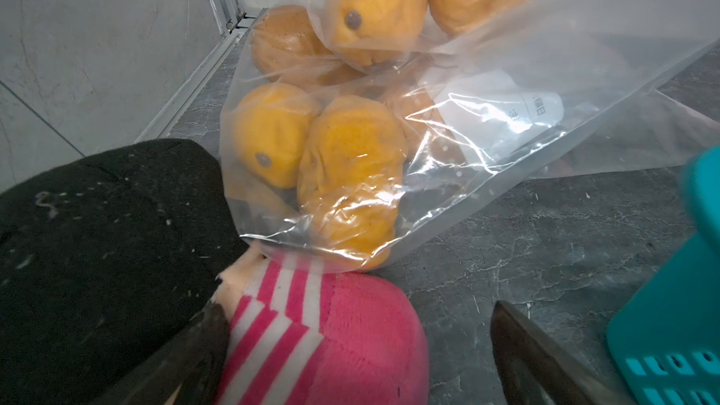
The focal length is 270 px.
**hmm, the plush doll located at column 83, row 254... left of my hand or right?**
Left.

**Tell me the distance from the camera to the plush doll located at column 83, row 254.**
7.1 cm.

